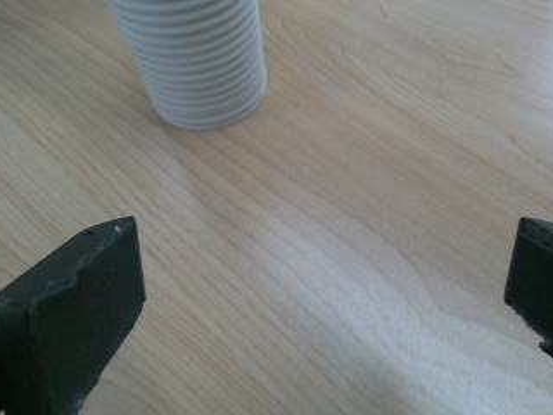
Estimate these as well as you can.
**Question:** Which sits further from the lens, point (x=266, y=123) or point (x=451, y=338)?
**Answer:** point (x=266, y=123)

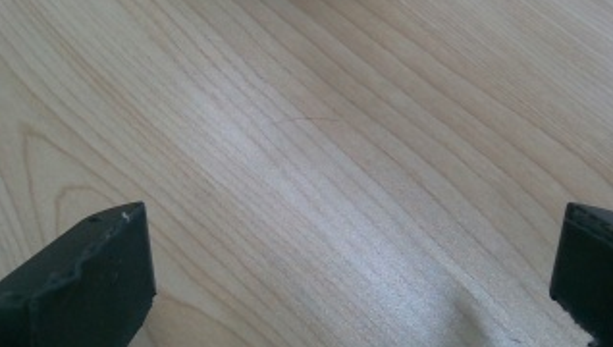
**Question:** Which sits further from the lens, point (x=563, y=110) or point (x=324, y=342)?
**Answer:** point (x=563, y=110)

